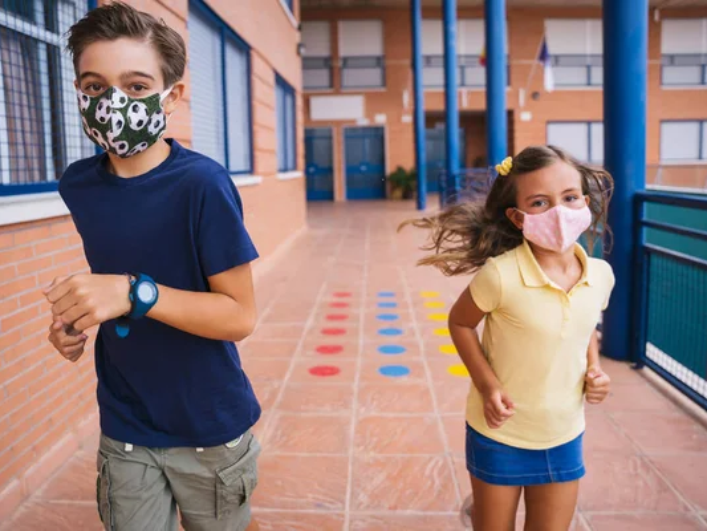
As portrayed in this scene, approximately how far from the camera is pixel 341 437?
10.7 feet

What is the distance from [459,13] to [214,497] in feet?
71.7

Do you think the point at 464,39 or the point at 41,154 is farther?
the point at 464,39

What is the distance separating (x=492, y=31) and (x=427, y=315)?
510cm

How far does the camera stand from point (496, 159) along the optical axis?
9662 mm

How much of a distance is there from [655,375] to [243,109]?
222 inches

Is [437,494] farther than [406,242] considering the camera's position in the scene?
No

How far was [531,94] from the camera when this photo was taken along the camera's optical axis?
21894 mm

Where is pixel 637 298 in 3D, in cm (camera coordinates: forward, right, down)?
(424, 171, 20)

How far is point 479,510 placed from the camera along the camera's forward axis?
70.4 inches

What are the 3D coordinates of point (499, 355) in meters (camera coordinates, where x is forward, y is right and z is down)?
(1.74, 0.36, 0.22)

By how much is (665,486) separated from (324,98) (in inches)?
781

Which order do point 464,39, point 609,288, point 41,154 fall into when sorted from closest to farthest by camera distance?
point 609,288 → point 41,154 → point 464,39

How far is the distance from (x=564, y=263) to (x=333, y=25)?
20.8 m

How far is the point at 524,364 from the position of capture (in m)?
1.71

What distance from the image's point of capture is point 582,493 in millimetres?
2702

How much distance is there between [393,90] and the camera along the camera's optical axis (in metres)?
21.8

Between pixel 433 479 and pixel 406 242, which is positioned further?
pixel 406 242

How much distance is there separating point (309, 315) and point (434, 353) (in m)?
1.49

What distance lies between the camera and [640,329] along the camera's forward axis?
13.8 feet

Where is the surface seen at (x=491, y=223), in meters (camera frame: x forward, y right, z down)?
(1.95, 0.38, -0.12)

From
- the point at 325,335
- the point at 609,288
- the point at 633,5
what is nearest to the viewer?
the point at 609,288

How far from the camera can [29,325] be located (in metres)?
2.78
